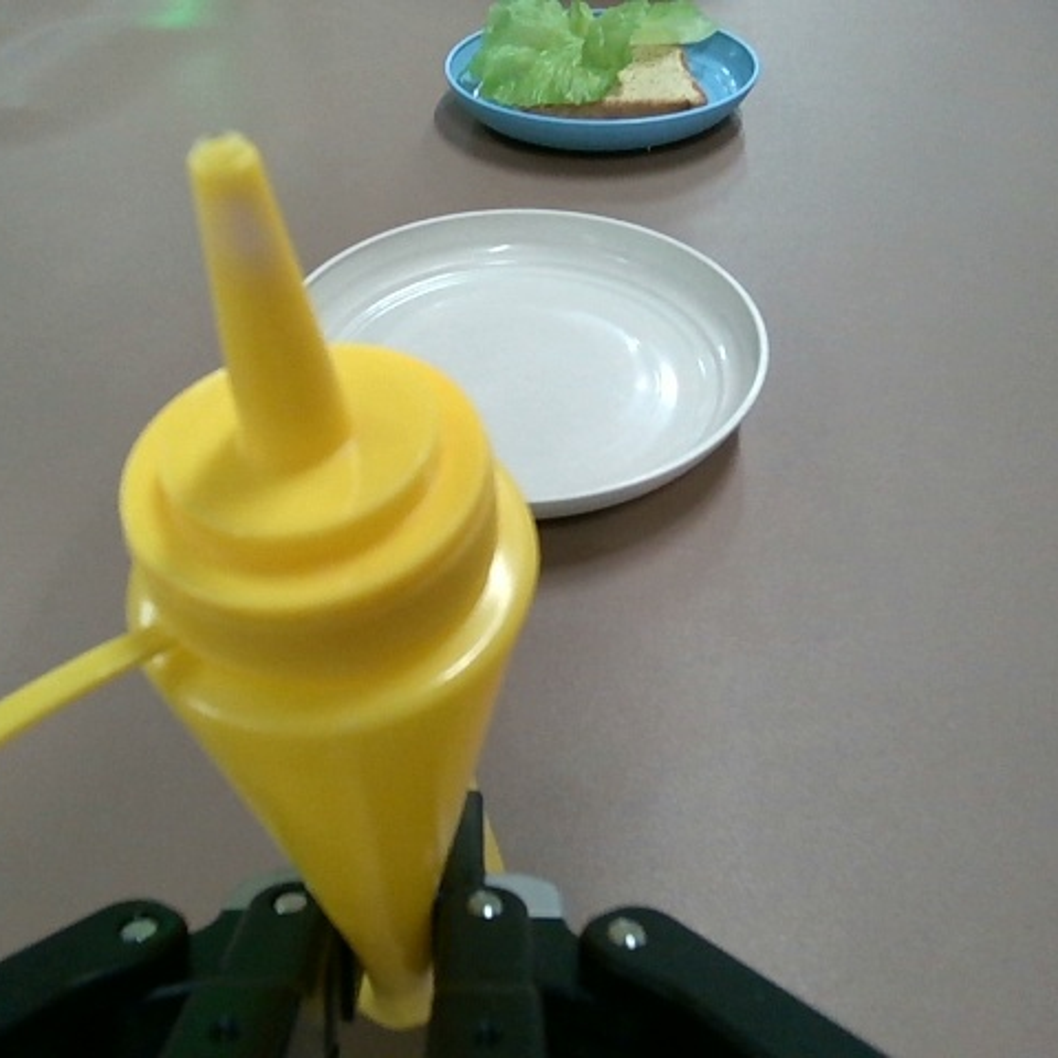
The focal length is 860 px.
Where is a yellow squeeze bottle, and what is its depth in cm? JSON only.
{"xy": [329, 530], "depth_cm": 7.8}
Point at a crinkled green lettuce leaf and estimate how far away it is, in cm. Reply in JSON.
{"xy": [545, 54], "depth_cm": 52.6}
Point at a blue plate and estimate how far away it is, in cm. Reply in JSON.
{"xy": [721, 60], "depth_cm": 54.4}
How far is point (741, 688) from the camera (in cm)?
25.4
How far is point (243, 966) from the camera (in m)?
0.103
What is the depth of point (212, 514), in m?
0.078
